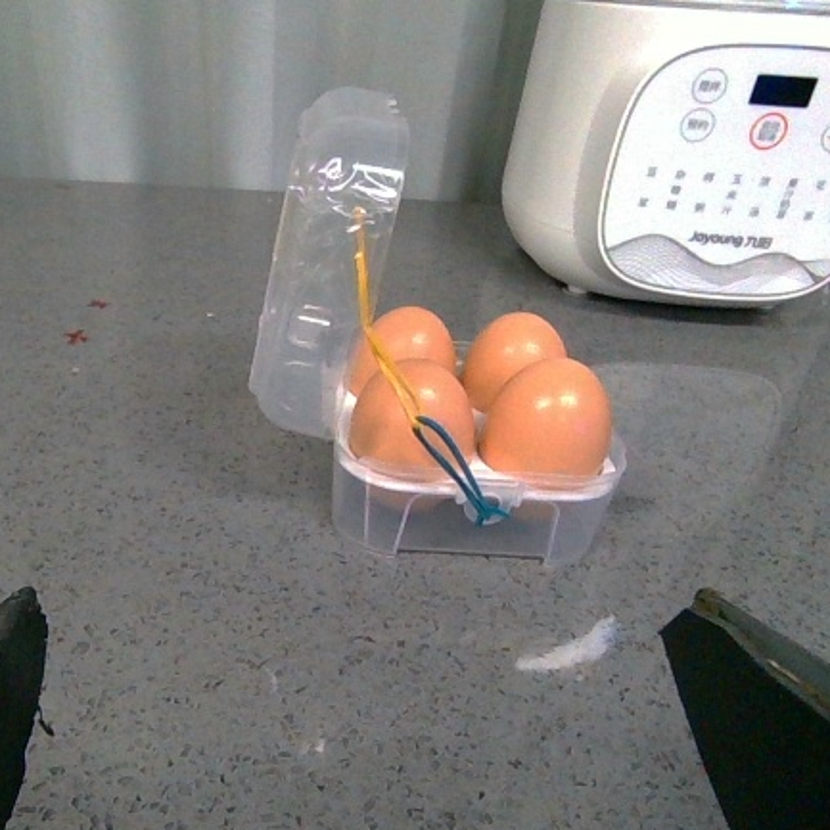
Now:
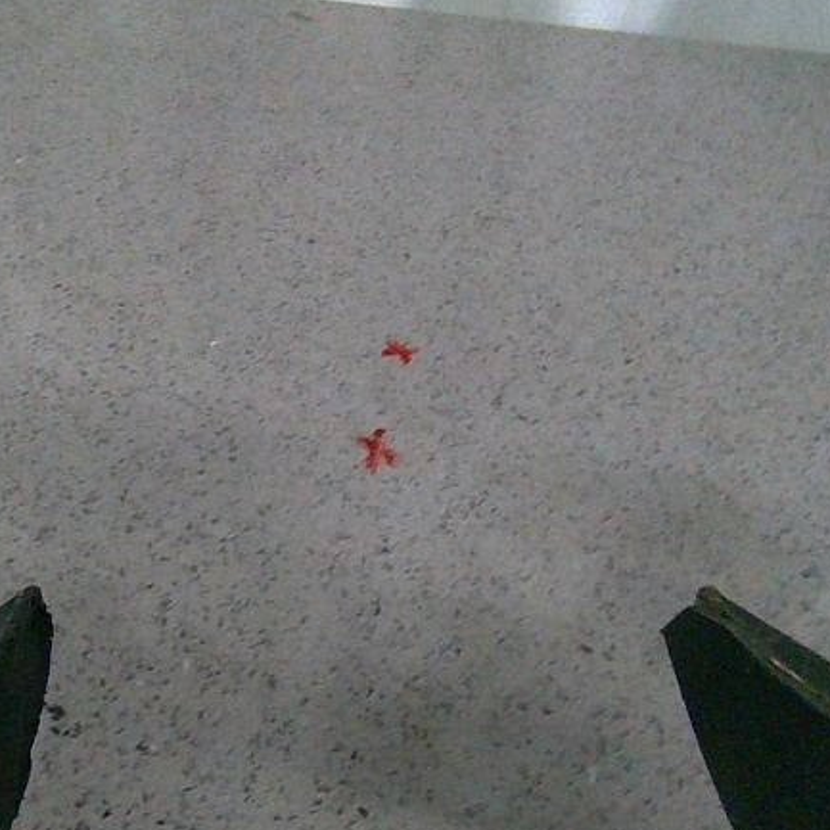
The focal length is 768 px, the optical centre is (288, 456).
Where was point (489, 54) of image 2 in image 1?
[187, 200]
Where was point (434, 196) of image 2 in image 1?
[135, 252]
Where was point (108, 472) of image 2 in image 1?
out of view
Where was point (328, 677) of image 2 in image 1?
[30, 410]
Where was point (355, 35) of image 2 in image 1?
[98, 193]
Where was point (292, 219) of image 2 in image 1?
[39, 262]
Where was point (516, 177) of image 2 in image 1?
[191, 244]
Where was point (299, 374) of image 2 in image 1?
[33, 315]
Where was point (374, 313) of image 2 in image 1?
[86, 293]
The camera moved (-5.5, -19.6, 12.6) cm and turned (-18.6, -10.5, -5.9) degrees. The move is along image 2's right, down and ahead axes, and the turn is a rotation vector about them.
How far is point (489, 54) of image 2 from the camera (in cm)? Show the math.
Same point in image 1: (187, 200)
Lens distortion: small
With the camera's turn undone = (187, 200) rotated by (18.6, 10.5, 5.9) degrees = (370, -125)
Parallax in y = -125 - 54 = -179 px
Pixels from centre = -125 - 456 = -581 px
Depth = (focal length · move down - pixels from centre · move ahead) / parallax = (768 · (-19.6) - (-581) · 12.6) / (-179) = (-15052.8 - (-7320.6)) / (-179) = -7732.2 / (-179) = 43.2 cm
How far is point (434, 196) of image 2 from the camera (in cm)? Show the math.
Same point in image 1: (135, 252)
Lens distortion: small
With the camera's turn undone = (135, 252) rotated by (18.6, 10.5, 5.9) degrees = (305, -55)
Parallax in y = -55 - 196 = -251 px
Pixels from centre = -55 - 456 = -511 px
Depth = (focal length · move down - pixels from centre · move ahead) / parallax = (768 · (-19.6) - (-511) · 12.6) / (-251) = (-15052.8 - (-6438.6)) / (-251) = -8614.2 / (-251) = 34.3 cm
